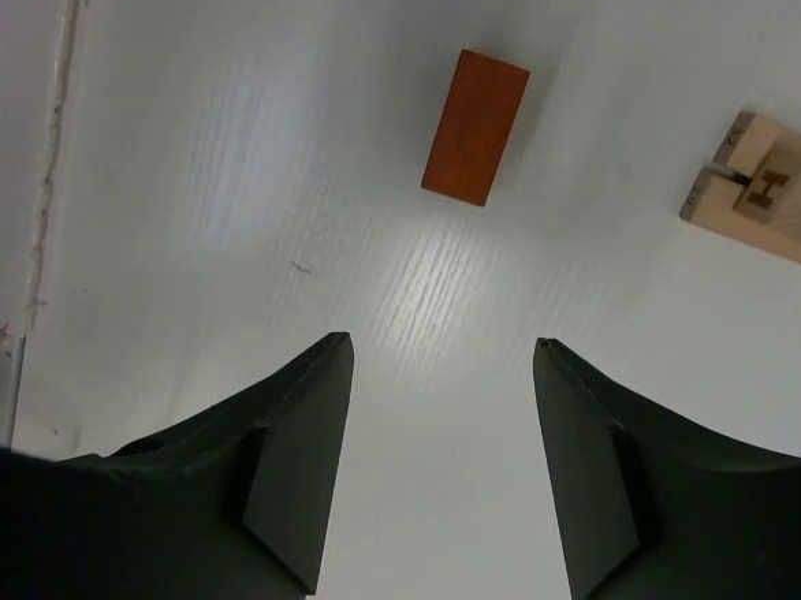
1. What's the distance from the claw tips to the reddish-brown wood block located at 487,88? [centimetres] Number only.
12.3
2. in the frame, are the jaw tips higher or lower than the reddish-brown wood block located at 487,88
lower
